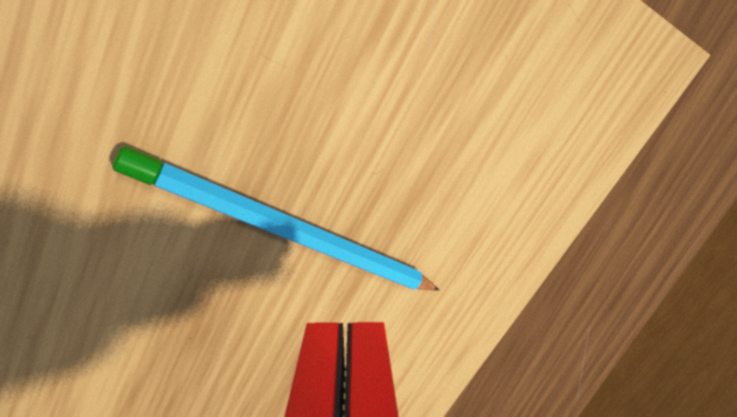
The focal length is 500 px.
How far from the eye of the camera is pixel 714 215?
0.747 feet

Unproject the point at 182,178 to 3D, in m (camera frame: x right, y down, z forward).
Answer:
(-0.056, -0.009, 0.150)

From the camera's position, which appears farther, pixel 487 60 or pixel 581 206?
pixel 581 206

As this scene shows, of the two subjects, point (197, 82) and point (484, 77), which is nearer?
point (197, 82)

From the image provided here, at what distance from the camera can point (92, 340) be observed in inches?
6.94

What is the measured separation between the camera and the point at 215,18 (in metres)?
0.138

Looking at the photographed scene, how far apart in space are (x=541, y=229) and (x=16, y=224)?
0.600 feet

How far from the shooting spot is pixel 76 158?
0.481ft

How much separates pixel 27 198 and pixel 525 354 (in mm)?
211

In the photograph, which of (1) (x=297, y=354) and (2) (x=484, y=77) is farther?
(1) (x=297, y=354)

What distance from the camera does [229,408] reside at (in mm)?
207

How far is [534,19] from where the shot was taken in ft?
0.527

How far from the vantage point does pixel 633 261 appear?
229 mm

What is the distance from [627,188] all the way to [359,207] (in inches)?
4.49

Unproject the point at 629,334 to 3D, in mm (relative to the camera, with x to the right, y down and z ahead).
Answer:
(131, 63, 253)

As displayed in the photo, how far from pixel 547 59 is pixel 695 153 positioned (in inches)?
3.48

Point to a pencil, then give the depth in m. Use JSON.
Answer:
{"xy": [262, 217], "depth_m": 0.161}

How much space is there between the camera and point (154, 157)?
0.488 feet
